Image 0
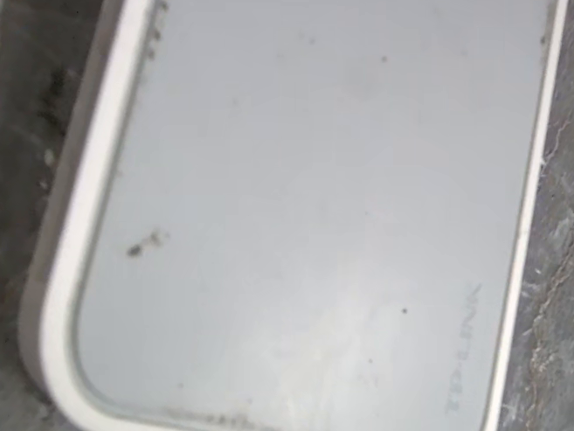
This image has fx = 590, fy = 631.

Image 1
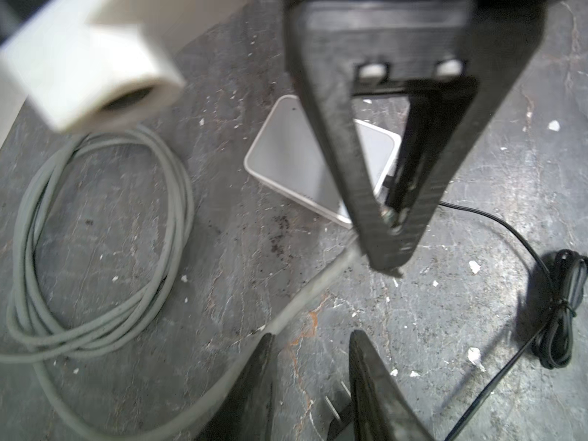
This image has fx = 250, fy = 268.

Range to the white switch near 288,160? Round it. approximately 0.19 m
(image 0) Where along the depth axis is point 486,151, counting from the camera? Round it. approximately 0.10 m
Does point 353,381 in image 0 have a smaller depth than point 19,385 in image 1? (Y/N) Y
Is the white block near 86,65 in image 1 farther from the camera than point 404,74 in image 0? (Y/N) N
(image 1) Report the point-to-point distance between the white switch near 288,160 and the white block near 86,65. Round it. approximately 0.13 m
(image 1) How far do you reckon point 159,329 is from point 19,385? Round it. approximately 0.14 m
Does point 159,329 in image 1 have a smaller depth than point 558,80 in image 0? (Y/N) N
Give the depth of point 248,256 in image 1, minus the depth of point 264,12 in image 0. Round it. 0.13 m
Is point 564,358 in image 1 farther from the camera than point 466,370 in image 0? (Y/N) Y
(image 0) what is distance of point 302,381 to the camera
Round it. approximately 0.07 m
